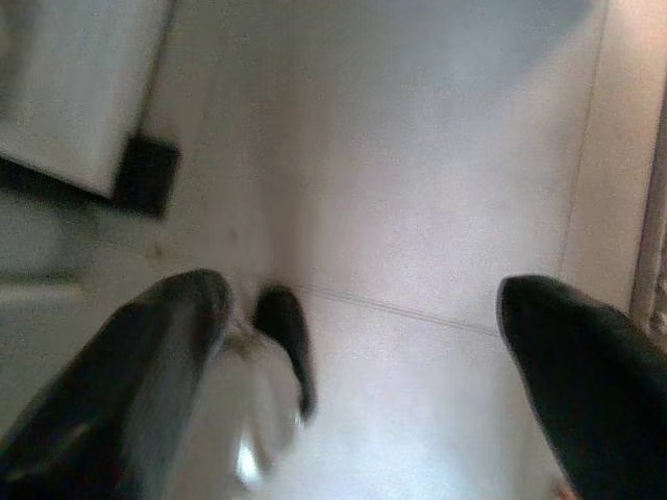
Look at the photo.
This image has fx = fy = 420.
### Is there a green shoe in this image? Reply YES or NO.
NO

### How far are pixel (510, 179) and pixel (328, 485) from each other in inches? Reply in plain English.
I'd say 21.2 in.

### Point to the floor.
(417, 188)

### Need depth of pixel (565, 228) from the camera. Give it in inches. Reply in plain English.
The depth is 25.3 in.

